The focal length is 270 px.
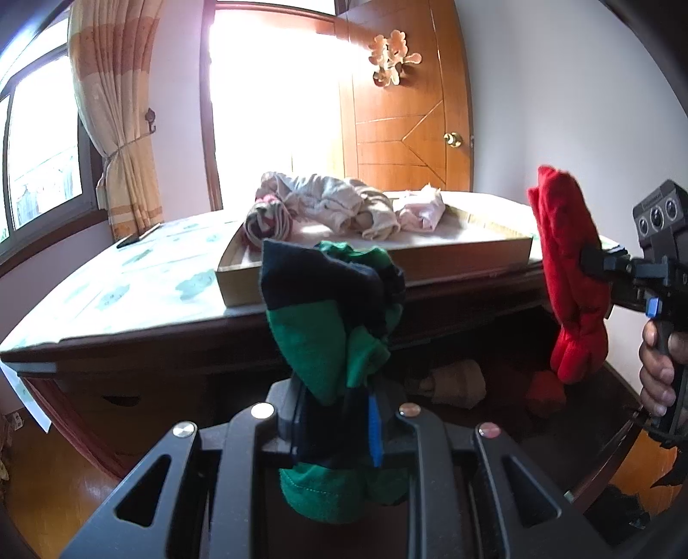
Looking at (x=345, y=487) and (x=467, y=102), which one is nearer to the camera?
(x=345, y=487)

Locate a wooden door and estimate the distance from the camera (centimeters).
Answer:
(409, 129), 100.1 centimeters

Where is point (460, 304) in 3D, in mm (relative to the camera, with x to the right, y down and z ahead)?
(109, 9, 213)

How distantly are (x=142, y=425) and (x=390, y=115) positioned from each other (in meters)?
1.405

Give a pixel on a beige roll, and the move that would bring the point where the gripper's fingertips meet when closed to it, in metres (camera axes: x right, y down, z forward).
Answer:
(456, 382), offset (0.128, 0.060, 0.118)

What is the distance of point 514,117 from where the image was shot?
0.679 metres

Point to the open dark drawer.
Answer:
[552, 448]

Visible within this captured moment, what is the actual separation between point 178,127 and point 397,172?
1054 mm

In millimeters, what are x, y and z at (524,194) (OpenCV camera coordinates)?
(755, -401, 798)

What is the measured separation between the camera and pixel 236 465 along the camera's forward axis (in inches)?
2.10

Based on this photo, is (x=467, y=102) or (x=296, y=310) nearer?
(x=296, y=310)

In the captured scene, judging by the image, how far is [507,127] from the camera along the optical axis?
2.379 ft

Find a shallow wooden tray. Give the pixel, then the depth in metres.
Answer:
[459, 259], 0.203 metres

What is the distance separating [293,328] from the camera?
0.305 feet

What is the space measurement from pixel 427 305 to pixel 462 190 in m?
0.981

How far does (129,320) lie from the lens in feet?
0.563

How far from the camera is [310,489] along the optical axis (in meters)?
0.088

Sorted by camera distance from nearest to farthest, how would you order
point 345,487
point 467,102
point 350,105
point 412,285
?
point 345,487 < point 412,285 < point 467,102 < point 350,105

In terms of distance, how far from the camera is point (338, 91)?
47.07 inches

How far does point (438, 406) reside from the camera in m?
0.246

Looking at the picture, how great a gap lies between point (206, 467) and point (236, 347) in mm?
129

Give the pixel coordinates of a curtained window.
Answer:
[115,129]
